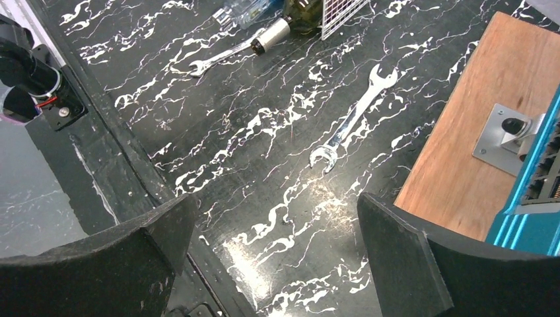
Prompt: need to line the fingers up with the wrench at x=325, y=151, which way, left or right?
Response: Right for the wrench at x=325, y=151.

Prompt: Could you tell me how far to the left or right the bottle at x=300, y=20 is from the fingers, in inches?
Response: My estimate is 1.6 inches right.

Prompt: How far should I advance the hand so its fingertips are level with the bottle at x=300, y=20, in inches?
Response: Roughly 16.2 inches.

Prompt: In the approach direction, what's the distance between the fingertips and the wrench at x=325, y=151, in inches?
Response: Roughly 9.2 inches.

